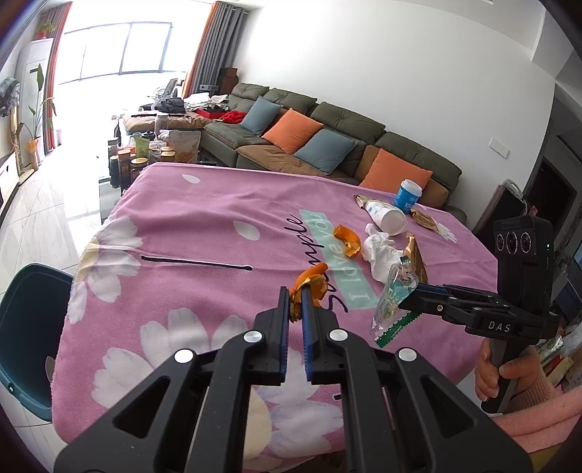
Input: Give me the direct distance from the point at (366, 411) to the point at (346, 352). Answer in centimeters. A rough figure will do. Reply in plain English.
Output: It comes to 3 cm.
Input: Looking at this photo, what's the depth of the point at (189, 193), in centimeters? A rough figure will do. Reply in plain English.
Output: Its depth is about 31 cm.
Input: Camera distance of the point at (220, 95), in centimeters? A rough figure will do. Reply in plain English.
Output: It's 264 cm away.
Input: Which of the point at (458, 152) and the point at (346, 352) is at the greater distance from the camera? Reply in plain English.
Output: Looks like the point at (458, 152).
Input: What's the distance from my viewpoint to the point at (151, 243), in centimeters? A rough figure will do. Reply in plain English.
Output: 21 cm.
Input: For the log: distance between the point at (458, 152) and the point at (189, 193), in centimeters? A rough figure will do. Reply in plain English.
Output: About 173 cm, straight-line.
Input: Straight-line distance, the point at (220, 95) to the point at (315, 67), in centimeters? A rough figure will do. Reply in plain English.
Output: Roughly 155 cm in a straight line.
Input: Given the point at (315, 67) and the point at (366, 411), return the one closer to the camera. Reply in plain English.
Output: The point at (366, 411) sits closer.
